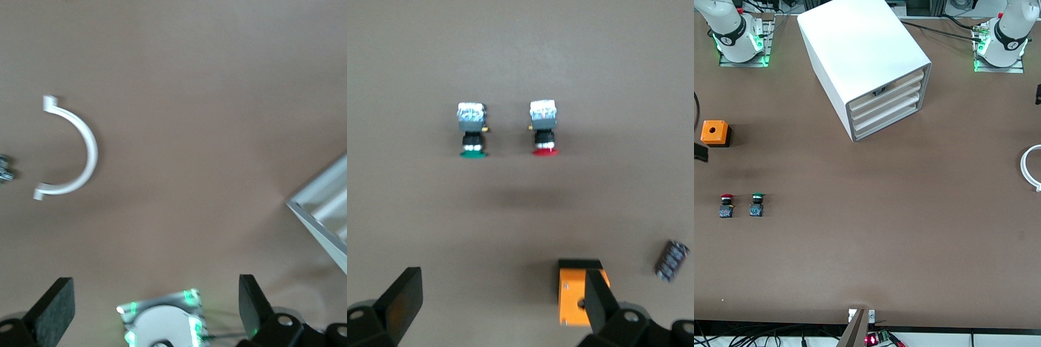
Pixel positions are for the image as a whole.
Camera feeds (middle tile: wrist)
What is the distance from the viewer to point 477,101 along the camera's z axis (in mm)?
409

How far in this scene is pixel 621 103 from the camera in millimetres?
400

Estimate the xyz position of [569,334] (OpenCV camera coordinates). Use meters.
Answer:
(0.090, 0.297, 0.511)

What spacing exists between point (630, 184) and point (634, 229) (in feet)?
0.255

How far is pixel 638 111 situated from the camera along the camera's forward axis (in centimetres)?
40.2

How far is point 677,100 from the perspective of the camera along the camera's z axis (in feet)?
1.296

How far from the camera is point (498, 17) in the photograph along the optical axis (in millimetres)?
379

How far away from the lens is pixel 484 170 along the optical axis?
437mm

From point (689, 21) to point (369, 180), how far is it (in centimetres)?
52.3

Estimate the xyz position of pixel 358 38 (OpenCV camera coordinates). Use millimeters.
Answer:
(-227, -190, 394)

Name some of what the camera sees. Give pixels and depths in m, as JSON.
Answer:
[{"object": "red button", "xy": [544, 131], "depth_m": 0.396}, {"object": "orange box", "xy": [576, 304], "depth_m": 0.422}]

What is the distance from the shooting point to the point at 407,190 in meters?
0.451

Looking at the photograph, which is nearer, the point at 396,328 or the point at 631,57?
the point at 396,328

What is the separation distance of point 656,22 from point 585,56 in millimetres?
102

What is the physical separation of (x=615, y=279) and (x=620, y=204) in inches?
5.41

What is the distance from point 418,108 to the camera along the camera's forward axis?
416 millimetres

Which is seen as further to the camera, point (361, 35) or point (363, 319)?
point (361, 35)
